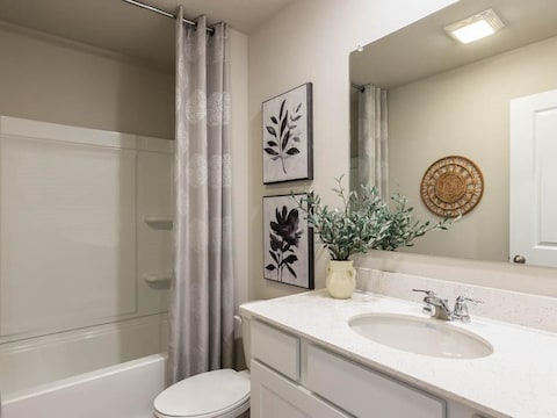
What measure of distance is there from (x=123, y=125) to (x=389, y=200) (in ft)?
7.26

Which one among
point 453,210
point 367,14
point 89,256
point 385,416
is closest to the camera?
point 385,416

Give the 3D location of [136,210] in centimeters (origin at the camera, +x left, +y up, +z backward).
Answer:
(111, -1, -264)

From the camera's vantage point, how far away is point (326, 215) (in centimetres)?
144

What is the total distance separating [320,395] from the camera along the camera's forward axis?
0.99m

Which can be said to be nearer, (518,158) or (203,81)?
(518,158)

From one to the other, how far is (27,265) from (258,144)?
1705mm

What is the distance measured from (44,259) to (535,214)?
2.68 metres

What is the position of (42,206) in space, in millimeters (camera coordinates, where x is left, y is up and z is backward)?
(1590, 20, -2275)

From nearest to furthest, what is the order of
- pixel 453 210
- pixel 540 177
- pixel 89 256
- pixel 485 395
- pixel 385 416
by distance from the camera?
pixel 485 395 → pixel 385 416 → pixel 540 177 → pixel 453 210 → pixel 89 256

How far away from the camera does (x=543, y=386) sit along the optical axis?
70cm

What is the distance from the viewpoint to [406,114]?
1.37 meters

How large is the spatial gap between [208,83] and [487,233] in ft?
5.49

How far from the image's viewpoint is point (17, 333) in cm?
216

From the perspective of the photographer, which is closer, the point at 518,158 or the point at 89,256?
the point at 518,158

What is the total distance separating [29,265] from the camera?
222cm

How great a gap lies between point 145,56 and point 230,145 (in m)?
1.23

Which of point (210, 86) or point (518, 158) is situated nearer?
point (518, 158)

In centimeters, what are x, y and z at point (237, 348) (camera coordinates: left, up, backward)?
(25, -86, -209)

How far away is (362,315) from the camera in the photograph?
1192 mm

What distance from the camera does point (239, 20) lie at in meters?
2.04

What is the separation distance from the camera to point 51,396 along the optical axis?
1.54 meters

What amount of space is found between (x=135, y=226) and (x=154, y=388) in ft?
4.04
